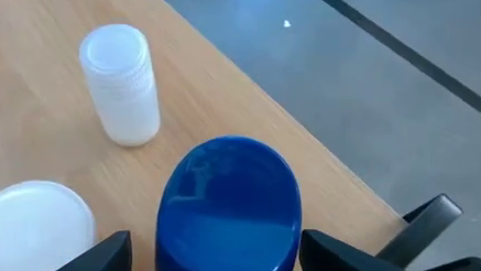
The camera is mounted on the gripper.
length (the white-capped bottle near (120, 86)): 6.5 centimetres
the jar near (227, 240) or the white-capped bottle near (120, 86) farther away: the white-capped bottle
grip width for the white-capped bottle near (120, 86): 3.2 centimetres
